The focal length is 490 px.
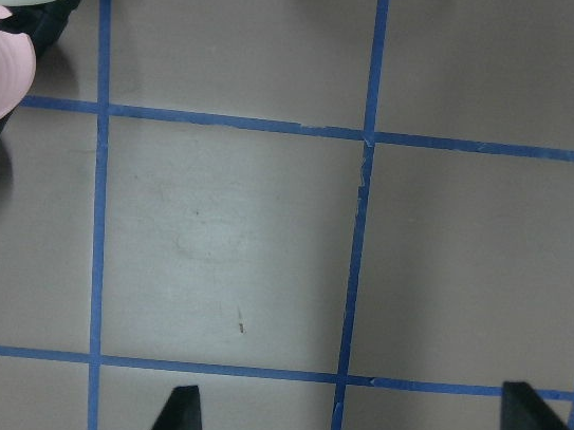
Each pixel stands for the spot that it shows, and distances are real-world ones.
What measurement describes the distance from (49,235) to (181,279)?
0.419 ft

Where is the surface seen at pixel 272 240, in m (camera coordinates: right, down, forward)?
(-0.014, 0.024, 0.463)

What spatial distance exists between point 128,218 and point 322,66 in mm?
226

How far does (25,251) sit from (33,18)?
20.7 cm

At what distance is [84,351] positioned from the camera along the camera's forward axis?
0.485 metres

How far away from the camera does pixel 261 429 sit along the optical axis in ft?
1.627

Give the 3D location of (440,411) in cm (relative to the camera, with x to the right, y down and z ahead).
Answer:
(15.6, 20.0, 49.0)

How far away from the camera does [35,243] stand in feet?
1.533

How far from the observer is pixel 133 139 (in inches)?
17.70

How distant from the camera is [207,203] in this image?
1.503ft

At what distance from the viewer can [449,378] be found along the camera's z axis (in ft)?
1.589

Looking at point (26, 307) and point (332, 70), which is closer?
point (332, 70)

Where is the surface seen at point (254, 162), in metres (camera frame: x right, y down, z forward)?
(-0.030, -0.048, 0.451)

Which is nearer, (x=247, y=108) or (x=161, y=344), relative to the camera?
(x=247, y=108)

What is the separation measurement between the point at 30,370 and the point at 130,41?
329 millimetres

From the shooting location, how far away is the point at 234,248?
0.465 metres

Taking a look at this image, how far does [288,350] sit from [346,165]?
0.189 m

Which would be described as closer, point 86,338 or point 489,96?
point 489,96

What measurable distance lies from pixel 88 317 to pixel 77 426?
117 mm

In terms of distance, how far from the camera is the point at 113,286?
0.473 meters

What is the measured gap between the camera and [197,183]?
45.5 centimetres
